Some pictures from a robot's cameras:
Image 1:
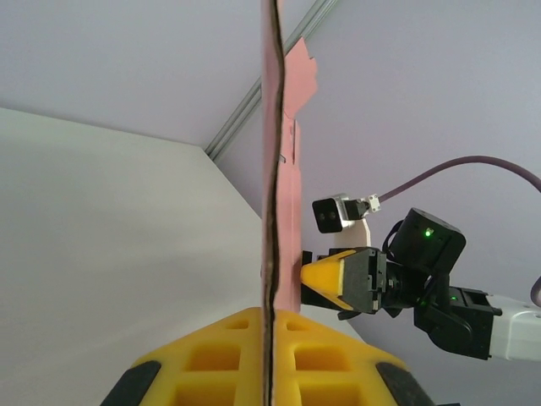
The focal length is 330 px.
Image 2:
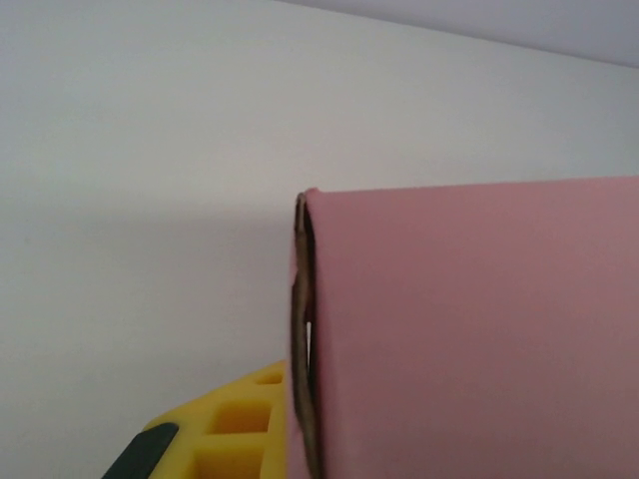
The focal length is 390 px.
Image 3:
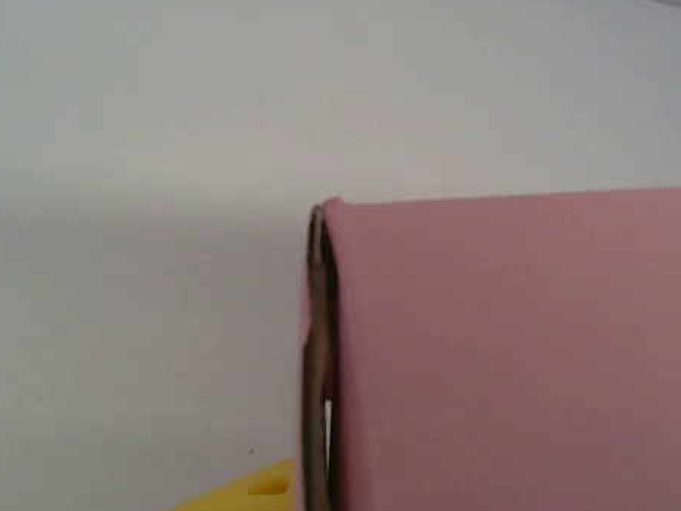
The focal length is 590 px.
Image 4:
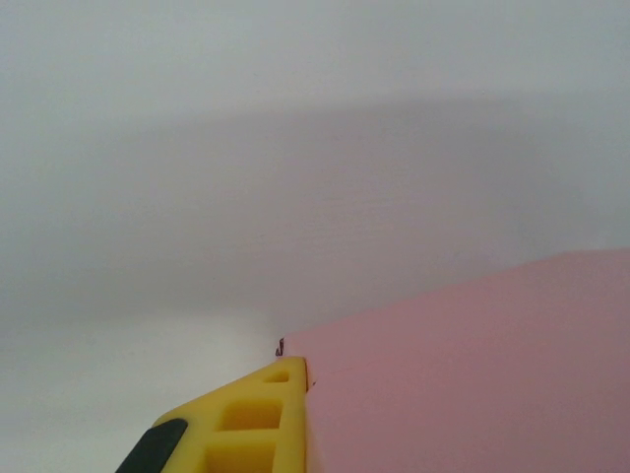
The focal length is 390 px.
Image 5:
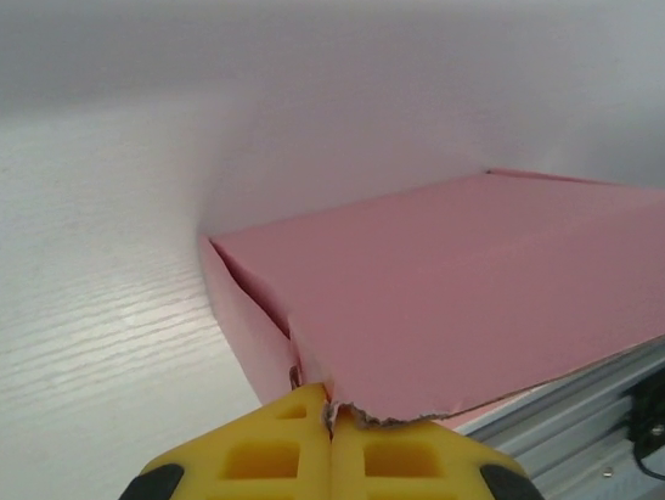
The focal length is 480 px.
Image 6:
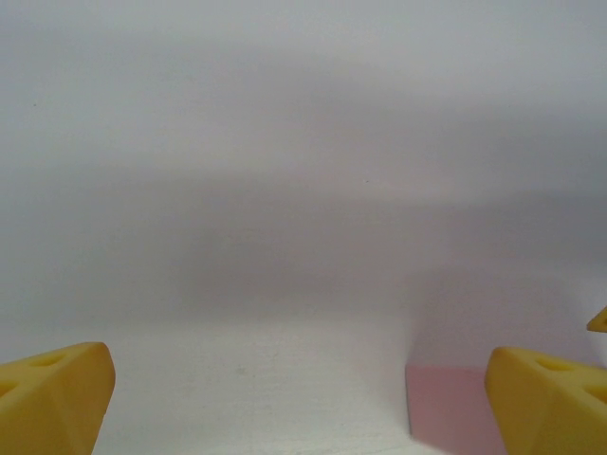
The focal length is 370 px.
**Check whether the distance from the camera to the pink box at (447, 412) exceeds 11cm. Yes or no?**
yes

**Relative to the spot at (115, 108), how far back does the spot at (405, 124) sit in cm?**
4.6cm

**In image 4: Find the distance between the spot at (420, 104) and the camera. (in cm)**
25.1cm

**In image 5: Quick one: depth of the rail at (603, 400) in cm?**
37.6cm

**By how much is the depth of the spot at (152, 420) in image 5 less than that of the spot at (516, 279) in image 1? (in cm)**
42.8cm

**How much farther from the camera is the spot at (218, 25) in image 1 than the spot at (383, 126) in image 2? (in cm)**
34.0cm

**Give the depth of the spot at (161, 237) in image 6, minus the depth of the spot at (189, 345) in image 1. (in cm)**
14.9cm

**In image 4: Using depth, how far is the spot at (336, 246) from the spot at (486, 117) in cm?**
13.7cm

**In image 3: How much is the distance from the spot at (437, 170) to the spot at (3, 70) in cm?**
21.7cm

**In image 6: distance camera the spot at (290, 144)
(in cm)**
25.3cm

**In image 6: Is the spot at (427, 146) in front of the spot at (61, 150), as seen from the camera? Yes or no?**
no

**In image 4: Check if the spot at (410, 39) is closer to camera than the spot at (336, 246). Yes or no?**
no

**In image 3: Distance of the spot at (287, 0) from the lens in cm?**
37.4cm

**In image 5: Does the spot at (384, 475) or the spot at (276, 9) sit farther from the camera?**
the spot at (276, 9)

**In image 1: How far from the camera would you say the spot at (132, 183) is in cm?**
60.3cm

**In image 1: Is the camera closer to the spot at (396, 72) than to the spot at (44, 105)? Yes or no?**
no

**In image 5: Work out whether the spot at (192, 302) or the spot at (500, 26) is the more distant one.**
the spot at (500, 26)

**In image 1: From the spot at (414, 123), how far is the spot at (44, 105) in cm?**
71.8cm

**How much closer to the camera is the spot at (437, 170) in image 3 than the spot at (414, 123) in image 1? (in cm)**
39.4cm

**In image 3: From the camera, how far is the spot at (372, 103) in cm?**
33.9cm

